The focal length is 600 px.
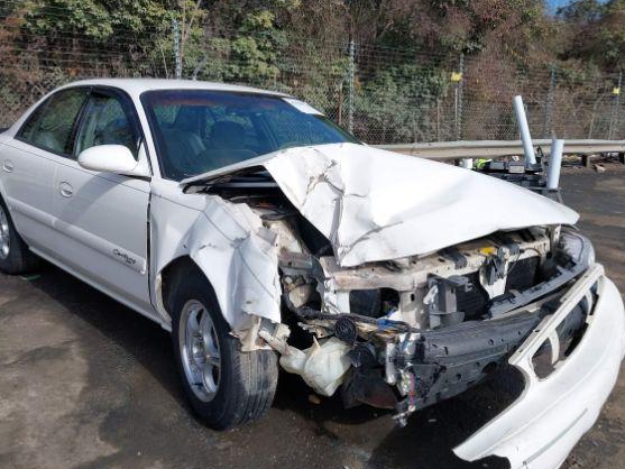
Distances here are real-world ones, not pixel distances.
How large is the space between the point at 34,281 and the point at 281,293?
334 cm

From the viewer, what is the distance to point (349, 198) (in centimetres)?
261

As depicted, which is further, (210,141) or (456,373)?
(210,141)

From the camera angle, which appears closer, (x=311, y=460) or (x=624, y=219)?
(x=311, y=460)

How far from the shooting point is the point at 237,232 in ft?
8.60

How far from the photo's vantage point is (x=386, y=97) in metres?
11.6

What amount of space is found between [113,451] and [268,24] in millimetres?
9969

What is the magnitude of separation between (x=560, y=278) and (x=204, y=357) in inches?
69.9

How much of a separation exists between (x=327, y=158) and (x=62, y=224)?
6.85 feet

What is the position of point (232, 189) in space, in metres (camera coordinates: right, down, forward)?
(-0.40, -0.23, 3.05)

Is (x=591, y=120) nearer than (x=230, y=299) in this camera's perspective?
No

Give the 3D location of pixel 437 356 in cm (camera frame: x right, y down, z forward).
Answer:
(47, 46, 228)

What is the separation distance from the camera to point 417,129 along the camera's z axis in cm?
1207

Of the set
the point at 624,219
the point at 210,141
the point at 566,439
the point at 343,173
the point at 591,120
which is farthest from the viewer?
the point at 591,120

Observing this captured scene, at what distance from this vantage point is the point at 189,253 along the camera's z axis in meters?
2.78

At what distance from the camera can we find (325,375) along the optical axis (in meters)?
2.46

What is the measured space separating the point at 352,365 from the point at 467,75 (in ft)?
39.8

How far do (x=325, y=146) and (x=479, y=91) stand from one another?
11.1 metres

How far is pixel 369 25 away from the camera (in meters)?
14.9

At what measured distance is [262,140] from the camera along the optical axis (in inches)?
149

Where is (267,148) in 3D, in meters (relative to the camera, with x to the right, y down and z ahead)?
(-0.28, -0.53, 3.73)

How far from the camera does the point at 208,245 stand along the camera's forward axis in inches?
106

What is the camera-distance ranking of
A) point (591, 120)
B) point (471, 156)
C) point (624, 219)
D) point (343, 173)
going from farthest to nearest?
point (591, 120)
point (471, 156)
point (624, 219)
point (343, 173)
